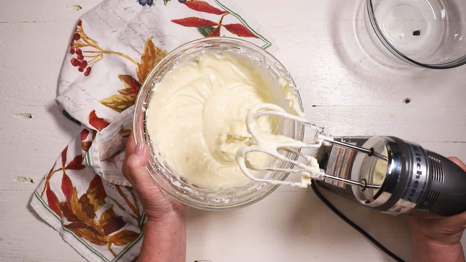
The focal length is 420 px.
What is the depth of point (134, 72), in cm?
64.4
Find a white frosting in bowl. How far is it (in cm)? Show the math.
Location: (213, 115)
Endpoints: (165, 162), (263, 66)
Size in the image = √((263 − 165)² + (162 − 66)²) = 137 px
Actual size ≈ 19.1 cm
Depth = focal length × actual size / size in the image = 420 × 19.1 / 137 = 58.6 cm
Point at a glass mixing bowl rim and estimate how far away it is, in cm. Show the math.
Location: (142, 137)
Endpoints: (203, 38), (212, 210)
Size in the image = √((212 − 203)² + (210 − 38)²) = 172 px
Actual size ≈ 23.3 cm
Depth = focal length × actual size / size in the image = 420 × 23.3 / 172 = 56.9 cm
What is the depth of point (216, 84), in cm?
59.4
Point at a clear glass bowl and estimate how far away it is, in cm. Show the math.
Location: (168, 174)
Endpoints: (211, 37), (211, 209)
Size in the image = 209 − 37 = 172 px
Actual size ≈ 23.6 cm
Depth = focal length × actual size / size in the image = 420 × 23.6 / 172 = 57.6 cm
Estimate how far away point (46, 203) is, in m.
0.658
